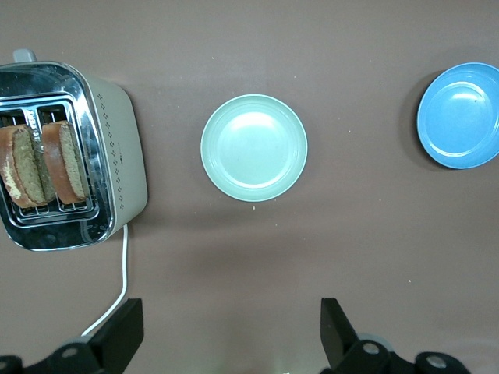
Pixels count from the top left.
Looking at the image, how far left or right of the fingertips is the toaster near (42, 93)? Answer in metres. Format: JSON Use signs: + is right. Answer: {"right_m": -0.255}
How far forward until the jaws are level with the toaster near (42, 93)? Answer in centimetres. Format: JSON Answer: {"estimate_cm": 22.8}
